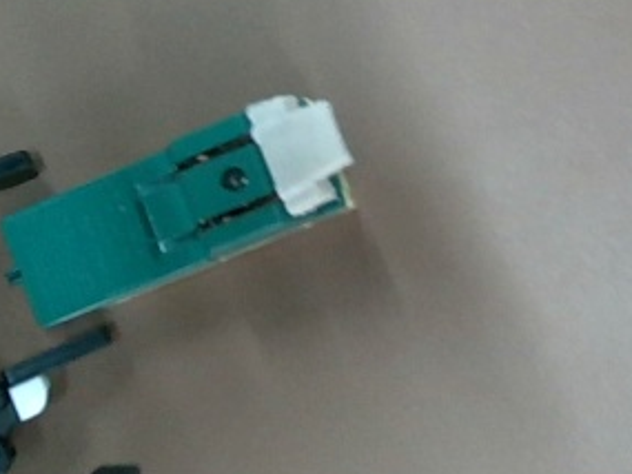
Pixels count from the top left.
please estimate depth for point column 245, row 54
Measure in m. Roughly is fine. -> 0.34 m
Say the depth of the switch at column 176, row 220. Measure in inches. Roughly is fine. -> 12 in
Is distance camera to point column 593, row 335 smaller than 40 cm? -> yes
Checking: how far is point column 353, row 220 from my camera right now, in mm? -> 337 mm
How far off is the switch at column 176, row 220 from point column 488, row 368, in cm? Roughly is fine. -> 13 cm
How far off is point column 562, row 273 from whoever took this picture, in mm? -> 325 mm
